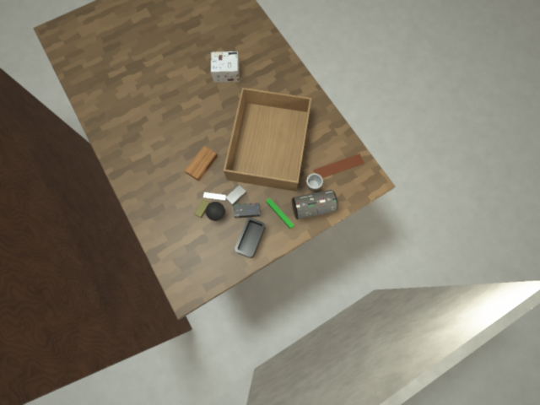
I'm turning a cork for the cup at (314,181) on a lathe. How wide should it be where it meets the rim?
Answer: about 40 millimeters
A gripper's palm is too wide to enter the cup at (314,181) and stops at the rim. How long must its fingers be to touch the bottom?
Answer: about 39 millimeters
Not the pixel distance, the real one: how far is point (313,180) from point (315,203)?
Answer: about 105 millimeters
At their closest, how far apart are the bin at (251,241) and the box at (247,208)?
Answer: about 9 millimeters
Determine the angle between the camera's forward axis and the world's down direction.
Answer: about 16 degrees
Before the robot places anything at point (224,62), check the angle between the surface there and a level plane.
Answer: about 0 degrees
